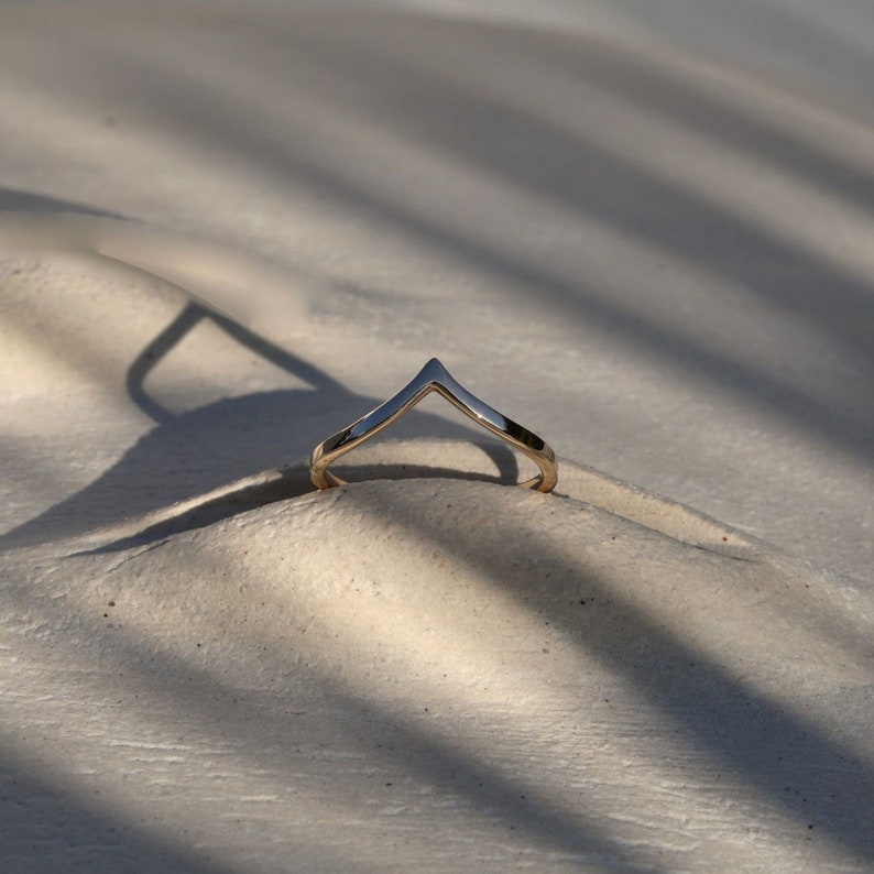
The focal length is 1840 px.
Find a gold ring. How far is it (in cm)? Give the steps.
Pixel: (408, 402)
Endpoints: (323, 441), (554, 452)
Size in the image = sqrt((554 - 323)^2 + (452 - 441)^2) = 231 px
Actual size ≈ 1.9 cm
Depth = focal length * actual size / size in the image = 1840 * 1.9 / 231 = 15.1 cm
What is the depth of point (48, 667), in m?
0.139
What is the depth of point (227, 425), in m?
0.181
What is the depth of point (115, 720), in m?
0.135
